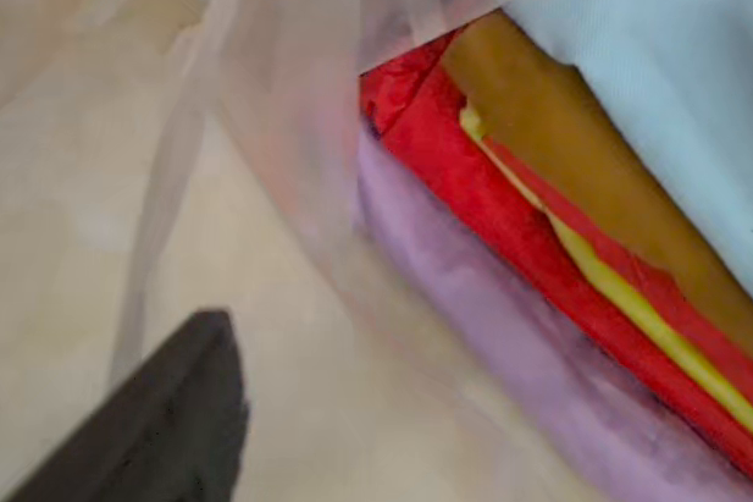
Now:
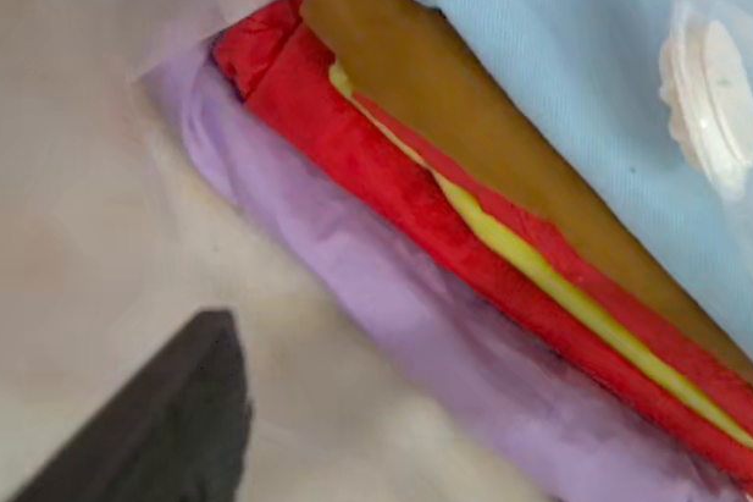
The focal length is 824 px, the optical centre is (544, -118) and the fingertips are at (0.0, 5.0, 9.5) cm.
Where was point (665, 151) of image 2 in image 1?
out of view
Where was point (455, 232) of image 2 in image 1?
[568, 274]
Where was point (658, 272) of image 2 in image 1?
out of view
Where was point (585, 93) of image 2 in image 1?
[710, 155]
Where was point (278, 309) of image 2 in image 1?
[400, 334]
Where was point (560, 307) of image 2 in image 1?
[664, 354]
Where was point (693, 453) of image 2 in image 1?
out of view
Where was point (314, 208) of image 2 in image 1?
[439, 242]
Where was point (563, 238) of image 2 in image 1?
[676, 289]
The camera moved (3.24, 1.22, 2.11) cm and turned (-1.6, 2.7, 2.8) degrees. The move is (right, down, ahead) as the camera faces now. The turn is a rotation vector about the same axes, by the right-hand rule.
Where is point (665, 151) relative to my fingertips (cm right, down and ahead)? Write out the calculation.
Match in image 1: out of view, so can't triangulate
Estimated depth ≈ 26.1 cm
Right of the camera ≈ 3.8 cm
Down from the camera ≈ 8.0 cm
Offset = (right, down, depth) - fingertips = (3.8, 8.0, 26.1) - (0.0, 5.0, 9.5) = (3.8, 3.0, 16.6) cm
Between the fingers? no
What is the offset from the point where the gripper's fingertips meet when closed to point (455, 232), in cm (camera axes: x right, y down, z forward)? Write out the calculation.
Match in image 1: (568, 274)
Lens distortion: small
Corrected for the turn = (568, 274) rotated by (1.6, -2.7, -2.8) degrees = (547, 245)
Shift in x = 547 - 455 = 92 px
Pixels from centre = 547 - 544 = 3 px
Depth = (focal length × move right - pixels from centre × move ahead) / shift = (824 × 3.24 - 3 × 2.11) / 92 = (2669.76 - 6.33) / 92 = 2663.43 / 92 = 29.0 cm
Right of the camera ≈ -3.1 cm
Down from the camera ≈ 11.5 cm
Offset = (right, down, depth) - fingertips = (-3.1, 11.5, 29.0) - (0.0, 5.0, 9.5) = (-3.1, 6.5, 19.5) cm
Between the fingers? no
